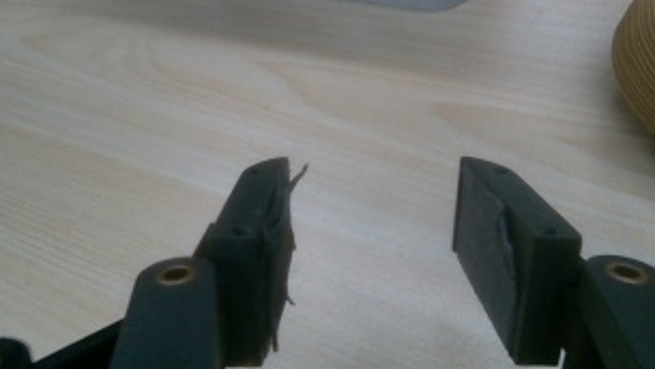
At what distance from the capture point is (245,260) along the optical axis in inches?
2.85

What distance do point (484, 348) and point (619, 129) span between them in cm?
9.3

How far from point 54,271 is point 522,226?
17.8 cm

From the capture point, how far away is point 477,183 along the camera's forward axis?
91 mm

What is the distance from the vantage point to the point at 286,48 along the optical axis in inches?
8.65

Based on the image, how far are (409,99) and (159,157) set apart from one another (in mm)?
109

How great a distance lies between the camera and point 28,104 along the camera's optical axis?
23.8 cm

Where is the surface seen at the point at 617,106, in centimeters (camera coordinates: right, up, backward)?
(10.7, 2.9, -16.9)

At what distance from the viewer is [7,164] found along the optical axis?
0.717ft

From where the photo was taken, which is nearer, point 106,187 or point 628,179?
point 628,179

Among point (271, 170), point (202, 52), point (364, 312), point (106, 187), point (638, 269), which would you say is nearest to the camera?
point (638, 269)

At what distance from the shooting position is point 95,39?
254 millimetres

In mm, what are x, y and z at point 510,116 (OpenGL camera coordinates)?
(70, 26, -177)

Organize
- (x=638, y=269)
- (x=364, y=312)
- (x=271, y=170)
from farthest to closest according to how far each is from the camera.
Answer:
(x=364, y=312), (x=271, y=170), (x=638, y=269)

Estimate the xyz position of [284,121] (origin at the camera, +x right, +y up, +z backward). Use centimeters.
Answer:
(-1.8, 2.7, -19.8)

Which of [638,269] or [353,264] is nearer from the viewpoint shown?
[638,269]

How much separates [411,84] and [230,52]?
92mm

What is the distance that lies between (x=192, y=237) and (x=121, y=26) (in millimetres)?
146

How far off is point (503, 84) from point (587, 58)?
0.113 feet

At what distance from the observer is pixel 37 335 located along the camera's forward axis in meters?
0.171

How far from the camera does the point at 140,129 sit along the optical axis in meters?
0.212

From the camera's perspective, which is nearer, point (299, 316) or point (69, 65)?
point (299, 316)

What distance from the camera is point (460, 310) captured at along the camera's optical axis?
0.146m
